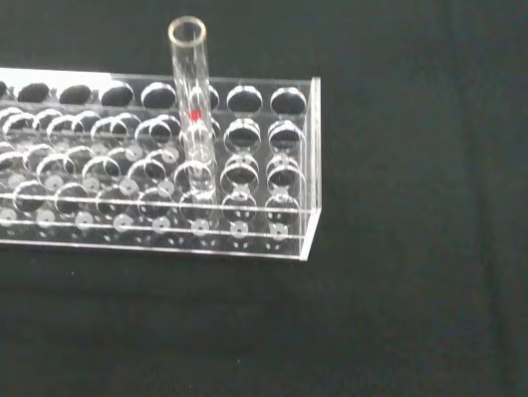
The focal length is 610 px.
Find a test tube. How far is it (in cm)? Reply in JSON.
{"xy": [187, 33], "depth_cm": 26.2}
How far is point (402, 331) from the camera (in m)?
0.340
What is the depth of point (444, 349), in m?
0.335
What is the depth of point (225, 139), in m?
0.341
